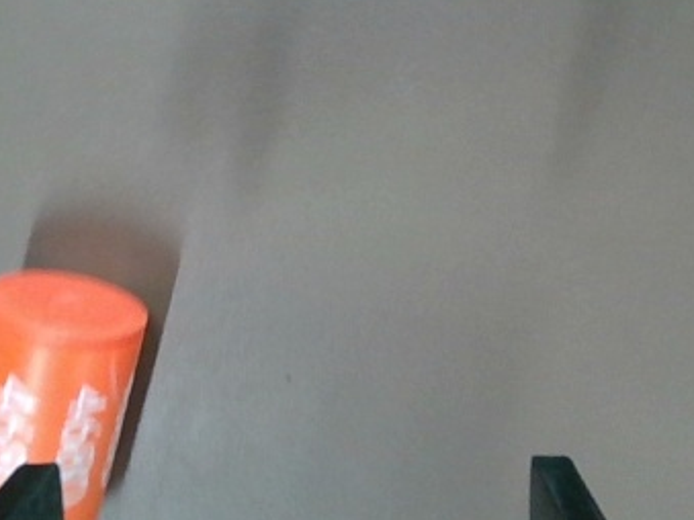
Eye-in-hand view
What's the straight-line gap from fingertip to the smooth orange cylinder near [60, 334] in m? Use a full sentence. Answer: The distance from the fingertips to the smooth orange cylinder is 0.081 m.
